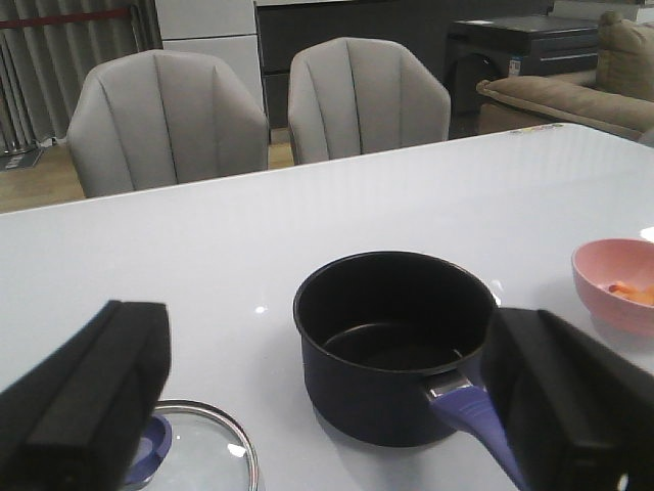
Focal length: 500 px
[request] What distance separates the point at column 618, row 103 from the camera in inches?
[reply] 59.4 inches.
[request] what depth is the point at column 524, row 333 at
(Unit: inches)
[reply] 3.7 inches.
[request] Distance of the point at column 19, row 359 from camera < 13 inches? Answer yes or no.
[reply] No.
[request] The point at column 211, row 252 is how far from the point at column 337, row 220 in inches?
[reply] 7.7 inches.
